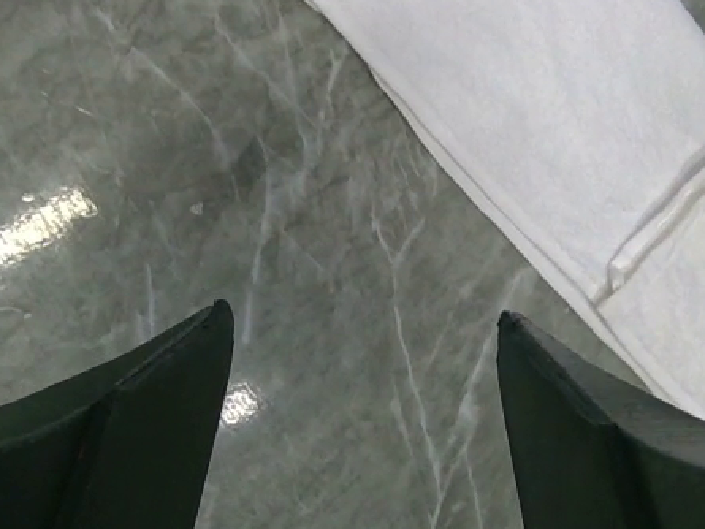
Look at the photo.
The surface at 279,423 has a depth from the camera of 30.9 cm.
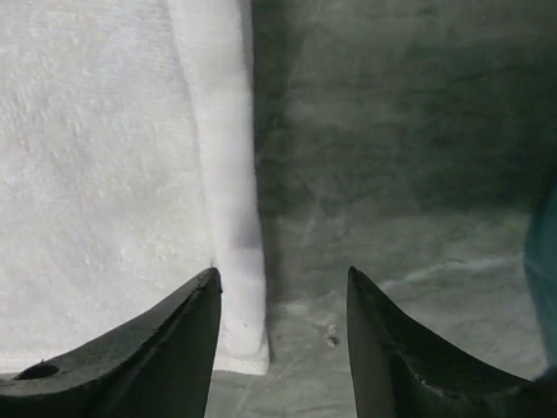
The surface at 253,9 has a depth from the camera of 13.0 cm.
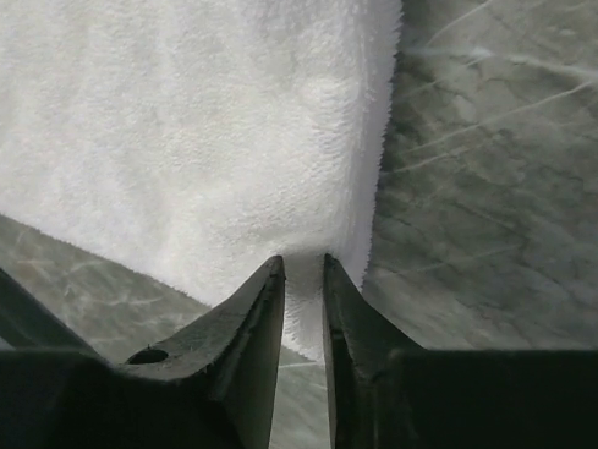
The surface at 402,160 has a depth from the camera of 13.3 cm.
